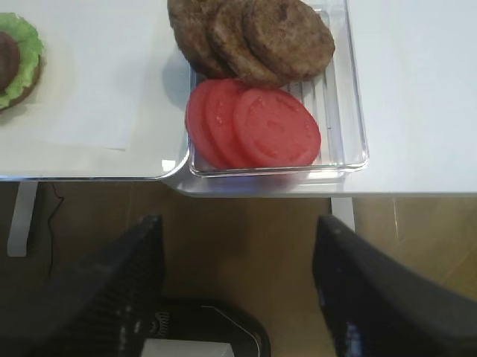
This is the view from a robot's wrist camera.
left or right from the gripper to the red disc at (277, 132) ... Right.
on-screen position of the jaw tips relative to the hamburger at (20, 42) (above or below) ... Below.
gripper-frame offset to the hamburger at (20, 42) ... Left: 20.6 centimetres, up: 5.0 centimetres, forward: 26.3 centimetres.
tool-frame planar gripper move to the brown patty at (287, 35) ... Right: 4.1 centimetres, up: 5.9 centimetres.
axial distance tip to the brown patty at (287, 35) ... 21.9 centimetres.
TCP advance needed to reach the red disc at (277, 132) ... 18.2 centimetres.
